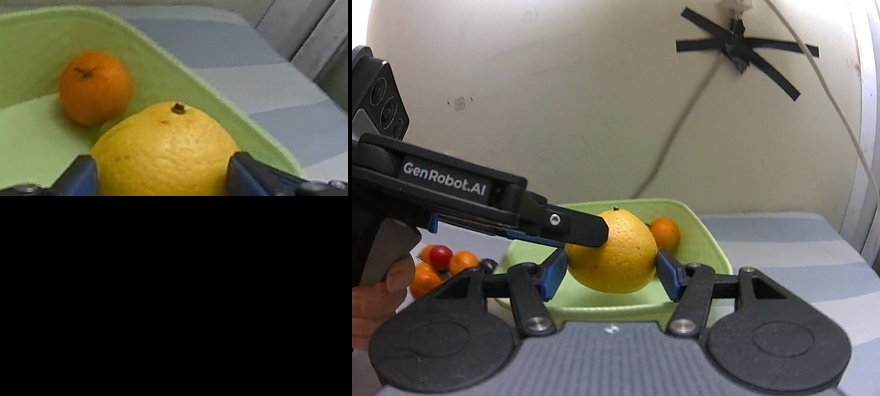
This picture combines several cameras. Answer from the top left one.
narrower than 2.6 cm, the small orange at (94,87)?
no

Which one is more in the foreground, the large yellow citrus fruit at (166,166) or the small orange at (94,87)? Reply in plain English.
Closer: the large yellow citrus fruit

